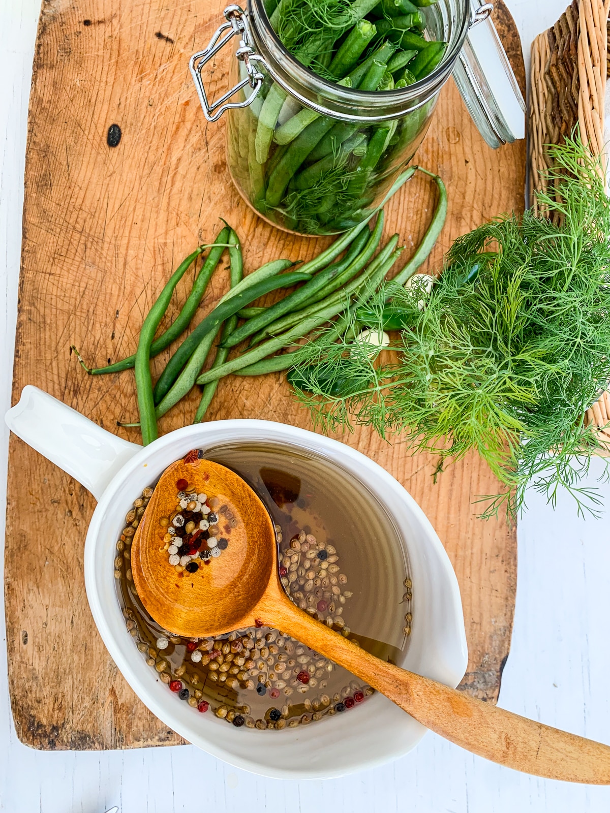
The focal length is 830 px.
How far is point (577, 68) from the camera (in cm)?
42.8
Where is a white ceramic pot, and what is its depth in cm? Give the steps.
Location: (207, 731)
Edges: (19, 402), (422, 727)
Size in pixels = sqrt((422 - 19)**2 + (727 - 402)**2) = 518 px
Real size ~ 22.8 cm
Distance = focal length * real size / size in pixels = 830 * 22.8 / 518 = 36.5 cm
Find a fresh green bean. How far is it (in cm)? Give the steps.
Location: (293, 333)
Edges: (199, 383), (400, 250)
Size in pixels = sqrt((400 - 199)**2 + (383 - 250)**2) = 241 px
Real size ~ 12.7 cm
Distance = focal length * real size / size in pixels = 830 * 12.7 / 241 = 43.7 cm
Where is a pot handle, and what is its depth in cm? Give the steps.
Location: (69, 440)
Edges: (16, 404), (116, 471)
Size in pixels = sqrt((116 - 16)**2 + (471 - 404)**2) = 120 px
Real size ~ 5.3 cm
Distance = focal length * real size / size in pixels = 830 * 5.3 / 120 = 36.7 cm
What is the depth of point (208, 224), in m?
0.449
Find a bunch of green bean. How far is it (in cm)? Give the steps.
Location: (261, 323)
Edges: (89, 372), (443, 209)
Size in pixels = sqrt((443 - 89)**2 + (372 - 209)**2) = 390 px
Real size ~ 20.6 cm
Distance = focal length * real size / size in pixels = 830 * 20.6 / 390 = 43.8 cm
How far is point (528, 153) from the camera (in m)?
0.470
